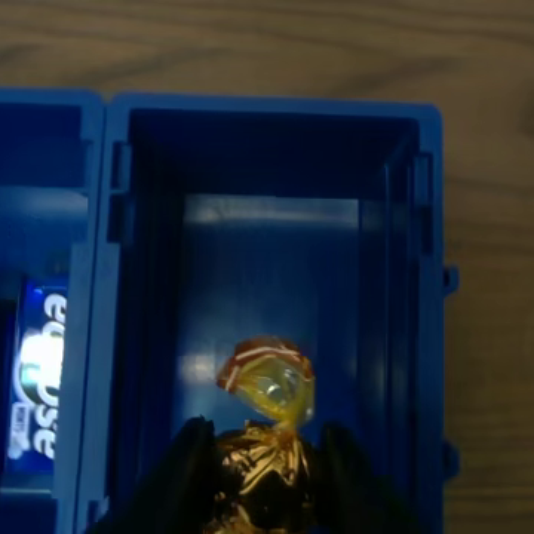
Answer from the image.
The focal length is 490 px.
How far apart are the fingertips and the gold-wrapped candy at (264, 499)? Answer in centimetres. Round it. 2 cm
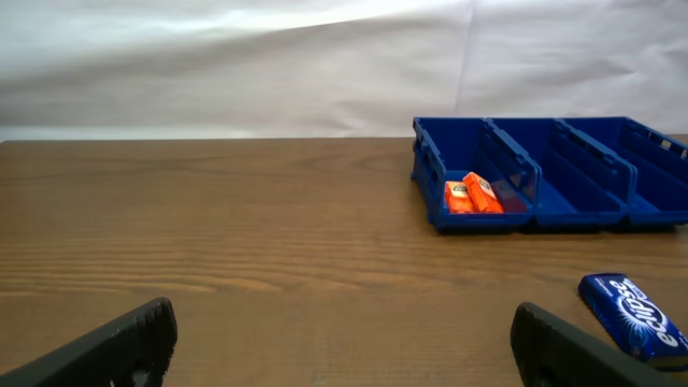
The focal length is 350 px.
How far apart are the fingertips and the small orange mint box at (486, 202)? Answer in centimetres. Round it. 34 cm
